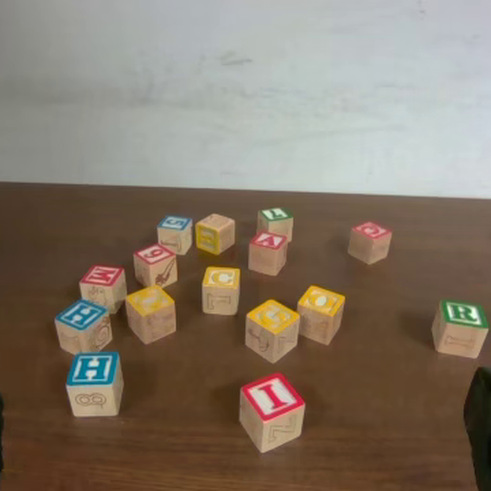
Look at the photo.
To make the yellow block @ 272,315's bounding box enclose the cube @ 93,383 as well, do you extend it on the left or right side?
left
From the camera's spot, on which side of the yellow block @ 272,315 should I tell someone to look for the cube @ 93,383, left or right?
left
